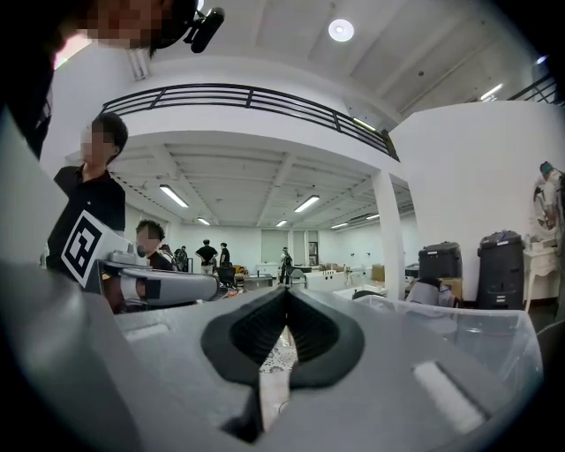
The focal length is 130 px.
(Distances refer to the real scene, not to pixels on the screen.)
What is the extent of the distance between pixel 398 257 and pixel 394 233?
1.173 ft

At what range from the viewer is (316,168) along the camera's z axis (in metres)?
2.323

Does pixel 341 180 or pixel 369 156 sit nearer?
pixel 369 156

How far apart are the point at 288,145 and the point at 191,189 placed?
2.538 meters

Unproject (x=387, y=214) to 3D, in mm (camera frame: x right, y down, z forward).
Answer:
(1580, -120, 1783)

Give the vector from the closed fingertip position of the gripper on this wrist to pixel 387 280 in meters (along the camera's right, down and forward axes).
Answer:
(1.555, 0.843, 1.543)

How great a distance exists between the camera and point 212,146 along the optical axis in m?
1.660

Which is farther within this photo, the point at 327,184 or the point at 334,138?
the point at 327,184

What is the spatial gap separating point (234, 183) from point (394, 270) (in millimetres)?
3350

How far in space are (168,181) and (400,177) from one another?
485.4cm

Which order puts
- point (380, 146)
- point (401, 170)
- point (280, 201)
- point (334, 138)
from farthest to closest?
1. point (280, 201)
2. point (380, 146)
3. point (401, 170)
4. point (334, 138)

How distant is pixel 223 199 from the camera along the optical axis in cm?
360.6

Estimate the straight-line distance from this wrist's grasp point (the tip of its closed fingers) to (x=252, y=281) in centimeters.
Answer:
379.6

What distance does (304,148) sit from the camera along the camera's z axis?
1.527 meters

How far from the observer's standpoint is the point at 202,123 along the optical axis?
112.8 cm

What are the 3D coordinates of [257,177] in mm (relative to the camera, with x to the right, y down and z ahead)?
(-579, -898, 2612)

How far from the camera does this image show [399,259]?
156.0 centimetres

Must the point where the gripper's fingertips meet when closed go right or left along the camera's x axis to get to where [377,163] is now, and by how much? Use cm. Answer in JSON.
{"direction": "right", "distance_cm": 152.7}

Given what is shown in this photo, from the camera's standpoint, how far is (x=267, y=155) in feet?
6.473

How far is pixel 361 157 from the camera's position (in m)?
1.739

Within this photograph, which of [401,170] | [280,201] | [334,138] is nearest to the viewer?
[334,138]

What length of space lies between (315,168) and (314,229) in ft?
12.772

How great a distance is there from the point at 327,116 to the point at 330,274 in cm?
459.0

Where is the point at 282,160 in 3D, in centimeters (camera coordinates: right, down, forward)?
(-4.5, -100.4, 205.4)

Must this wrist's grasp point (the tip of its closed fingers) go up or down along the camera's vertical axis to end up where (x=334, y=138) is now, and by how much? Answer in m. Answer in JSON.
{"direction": "up", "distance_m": 1.234}

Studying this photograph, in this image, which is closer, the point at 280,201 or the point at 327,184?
the point at 327,184

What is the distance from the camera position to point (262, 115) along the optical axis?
1.370 m
